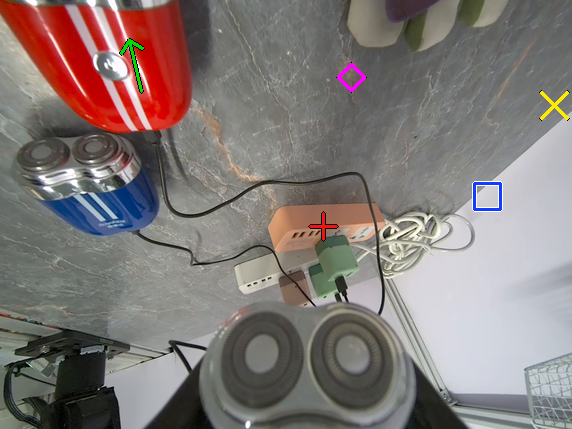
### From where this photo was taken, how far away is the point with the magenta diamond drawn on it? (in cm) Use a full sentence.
The distance from the camera to the point with the magenta diamond drawn on it comes out to 16.9 centimeters.

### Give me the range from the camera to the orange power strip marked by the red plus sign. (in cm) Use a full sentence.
From the viewpoint of this photo, the orange power strip marked by the red plus sign is 28.2 centimeters away.

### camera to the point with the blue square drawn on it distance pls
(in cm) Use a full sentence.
The point with the blue square drawn on it sits 47.3 centimeters from the camera.

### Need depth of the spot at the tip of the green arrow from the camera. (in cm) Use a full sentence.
The spot at the tip of the green arrow is at a depth of 9.2 centimeters.

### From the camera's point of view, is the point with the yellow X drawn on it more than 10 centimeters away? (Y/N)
Y

